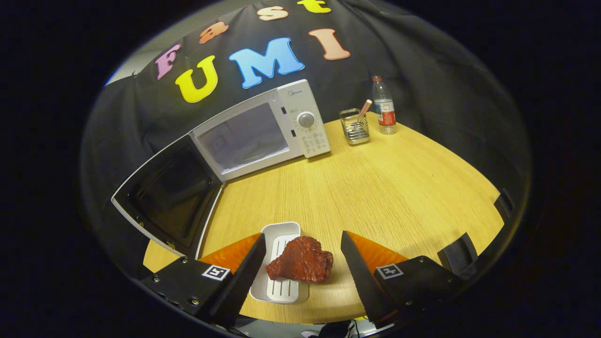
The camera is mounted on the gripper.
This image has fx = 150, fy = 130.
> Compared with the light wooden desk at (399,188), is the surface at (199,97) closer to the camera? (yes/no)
no
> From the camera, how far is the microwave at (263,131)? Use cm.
Close to 39.6 cm.
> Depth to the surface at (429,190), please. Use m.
Its depth is about 0.209 m.
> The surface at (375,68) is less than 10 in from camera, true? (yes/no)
no
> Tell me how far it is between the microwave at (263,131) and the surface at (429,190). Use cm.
About 42.2 cm.
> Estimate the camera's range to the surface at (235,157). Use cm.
Around 45.9 cm.
